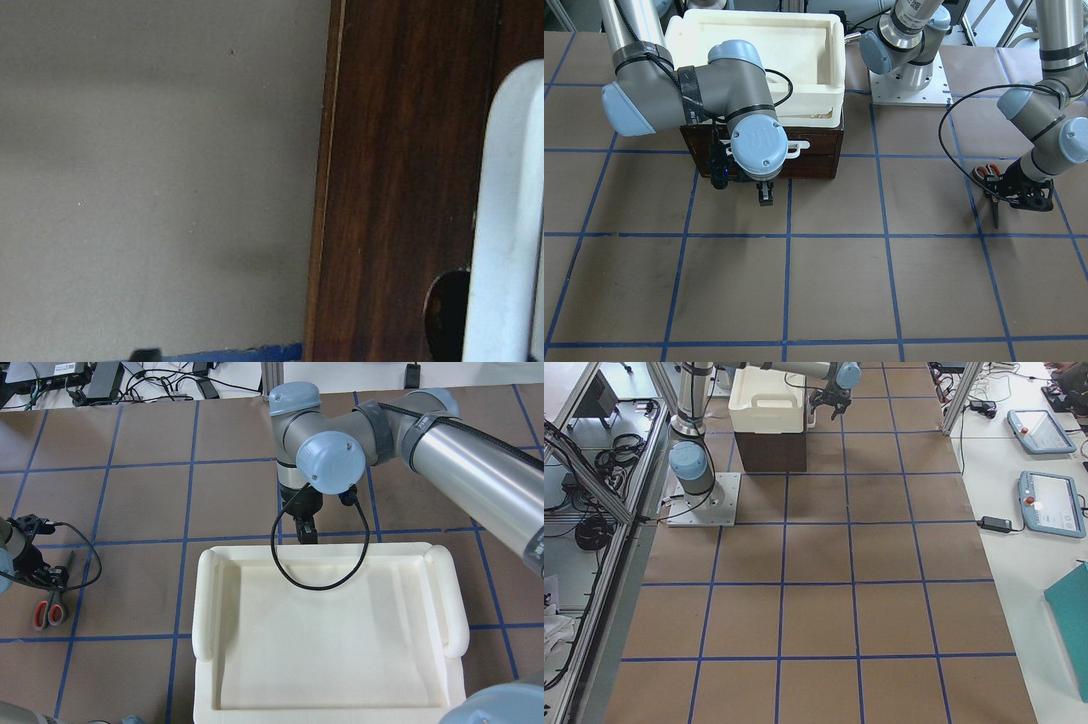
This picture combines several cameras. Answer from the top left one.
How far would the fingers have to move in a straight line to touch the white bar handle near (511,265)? approximately 6.5 centimeters
